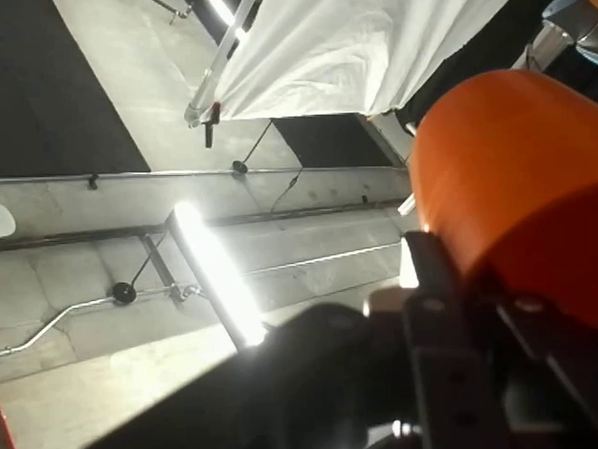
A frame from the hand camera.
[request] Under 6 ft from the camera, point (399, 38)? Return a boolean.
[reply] False
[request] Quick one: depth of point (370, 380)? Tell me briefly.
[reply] The depth at point (370, 380) is 0.4 ft.
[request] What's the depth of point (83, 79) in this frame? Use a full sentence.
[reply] Seen from the camera, point (83, 79) lies at a depth of 13.2 ft.
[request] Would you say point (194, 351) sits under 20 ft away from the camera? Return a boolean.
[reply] True
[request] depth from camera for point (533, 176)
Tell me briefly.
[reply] Point (533, 176) sits 0.5 ft from the camera.
